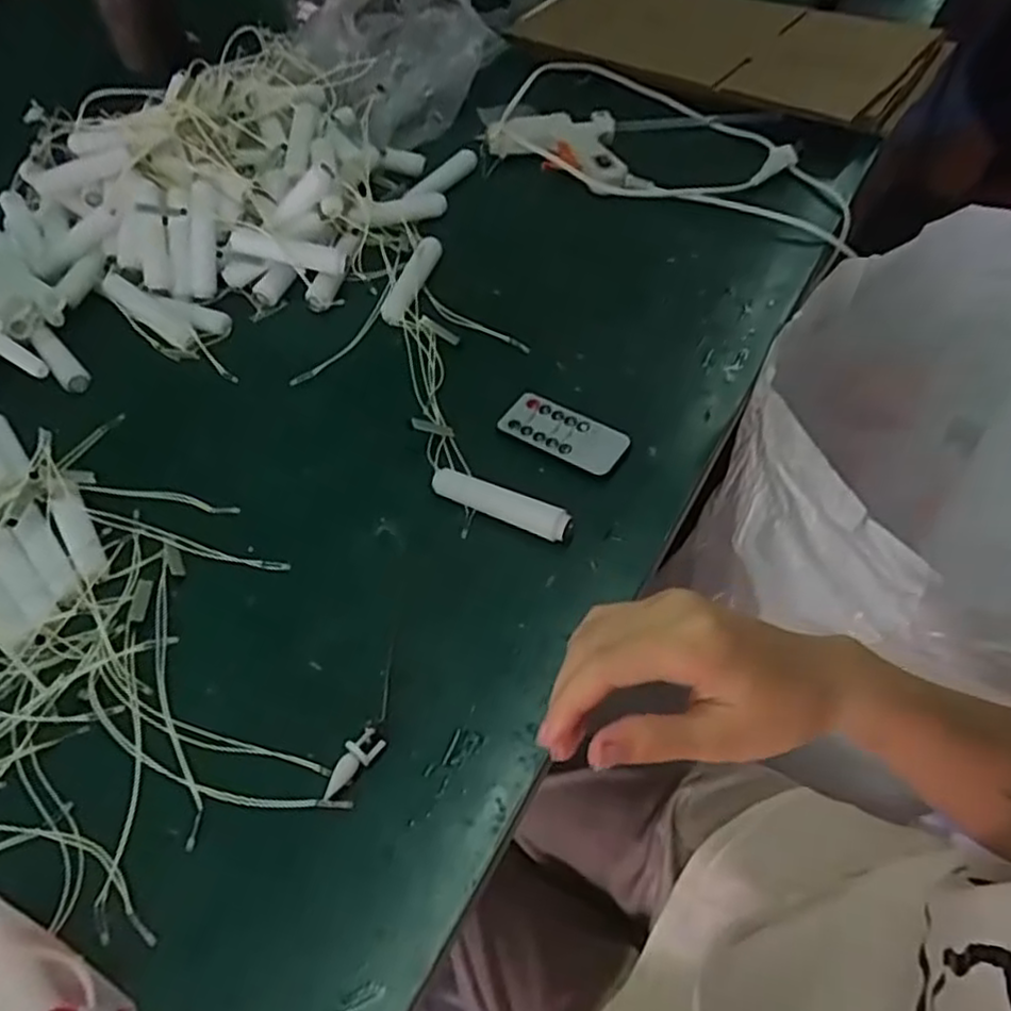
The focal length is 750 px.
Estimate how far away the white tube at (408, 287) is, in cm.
58.5
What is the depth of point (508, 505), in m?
0.444
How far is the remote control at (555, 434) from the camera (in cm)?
48.6
